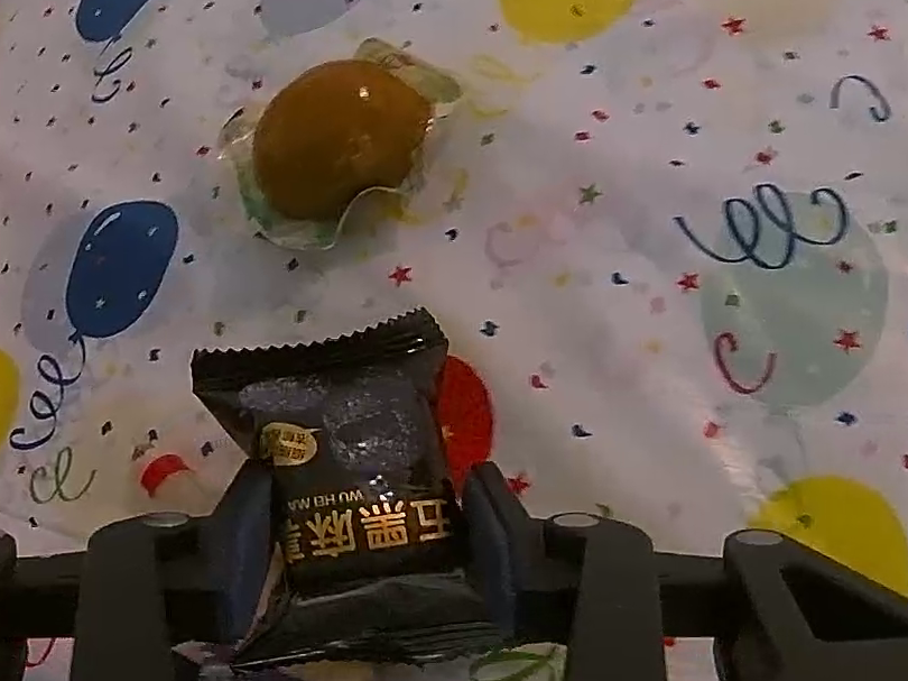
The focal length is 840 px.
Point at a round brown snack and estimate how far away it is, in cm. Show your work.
Location: (343, 131)
Endpoints: (257, 176), (419, 94)
Apparent size = √((419 − 257)² + (176 − 94)²) = 182 px
Real size ≈ 4.6 cm
Distance = focal length × real size / apparent size = 840 × 4.6 / 182 = 21.2 cm
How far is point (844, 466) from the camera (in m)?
0.149
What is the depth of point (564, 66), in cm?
21.7
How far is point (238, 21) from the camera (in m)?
0.273
